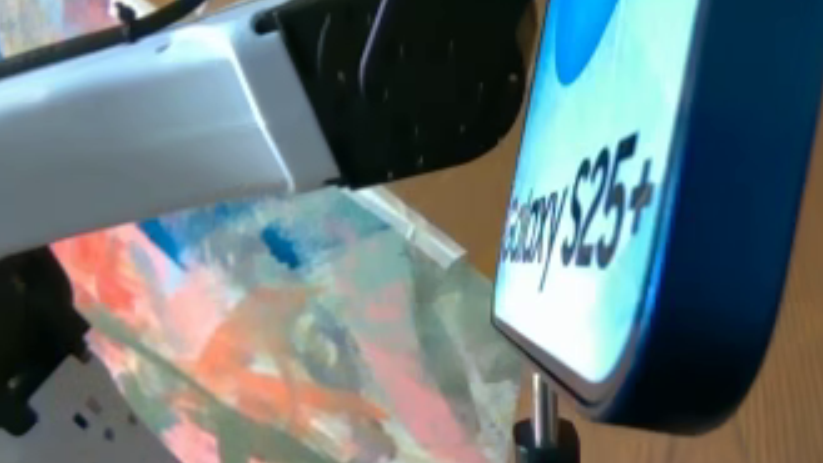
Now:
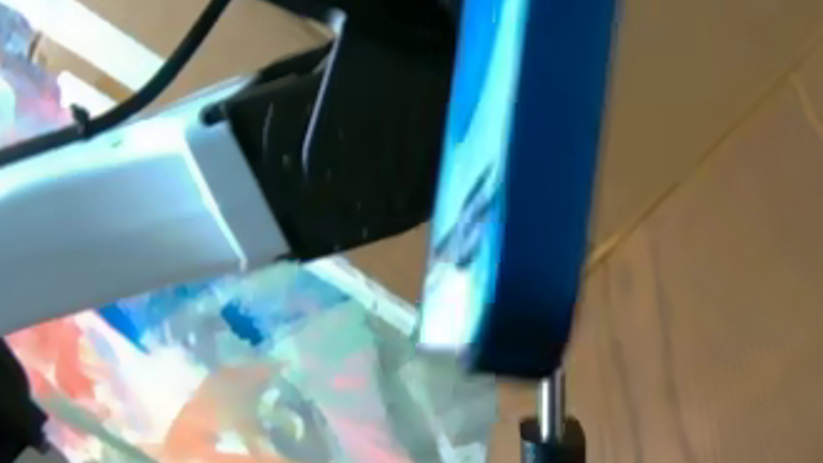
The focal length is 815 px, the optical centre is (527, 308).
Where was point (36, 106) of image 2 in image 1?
[84, 13]
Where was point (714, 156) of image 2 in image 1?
hidden
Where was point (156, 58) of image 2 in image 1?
out of view
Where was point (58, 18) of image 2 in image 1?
out of view
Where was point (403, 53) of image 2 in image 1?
out of view
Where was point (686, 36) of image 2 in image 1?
out of view
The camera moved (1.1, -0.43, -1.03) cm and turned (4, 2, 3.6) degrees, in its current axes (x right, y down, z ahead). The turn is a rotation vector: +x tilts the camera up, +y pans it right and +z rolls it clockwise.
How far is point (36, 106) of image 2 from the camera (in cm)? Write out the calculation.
Match in image 1: (84, 13)
Lens distortion: small
With the camera's turn undone = (84, 13) rotated by (-4, -2, -3.6) degrees = (40, 100)
Disparity in y = 100 - 106 = -6 px, too small to triangulate
Depth ≈ 84.7 cm
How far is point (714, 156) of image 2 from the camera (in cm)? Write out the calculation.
Match in image 1: hidden, so can't triangulate
Depth ≈ 81.0 cm
